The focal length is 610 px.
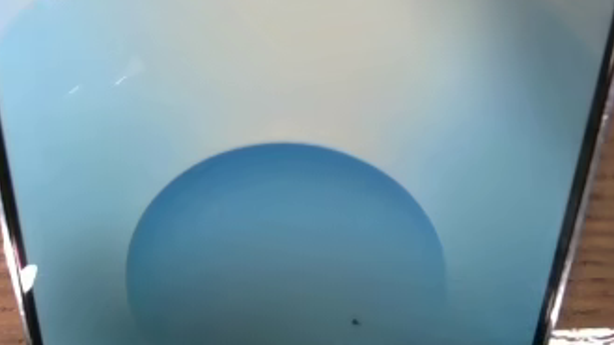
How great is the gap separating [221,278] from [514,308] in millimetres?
38

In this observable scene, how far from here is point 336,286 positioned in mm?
76

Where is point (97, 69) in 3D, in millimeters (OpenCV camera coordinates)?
(-23, -11, 66)

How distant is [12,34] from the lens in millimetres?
64

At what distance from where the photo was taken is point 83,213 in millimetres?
72

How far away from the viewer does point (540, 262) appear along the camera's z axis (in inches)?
2.98

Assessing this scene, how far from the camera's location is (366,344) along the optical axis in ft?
0.261

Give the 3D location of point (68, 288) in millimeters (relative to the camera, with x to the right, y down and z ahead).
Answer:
(-30, 15, 75)

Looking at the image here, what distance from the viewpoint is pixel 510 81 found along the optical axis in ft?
0.220

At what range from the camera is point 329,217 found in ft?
0.239

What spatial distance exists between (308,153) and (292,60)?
0.43 inches

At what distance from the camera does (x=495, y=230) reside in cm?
7.4

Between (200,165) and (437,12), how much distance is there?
31 mm

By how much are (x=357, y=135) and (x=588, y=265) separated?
0.043 m

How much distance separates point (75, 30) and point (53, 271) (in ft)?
0.099

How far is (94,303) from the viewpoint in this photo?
2.99 inches

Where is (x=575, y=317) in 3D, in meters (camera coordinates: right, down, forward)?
(0.040, 0.022, 0.090)
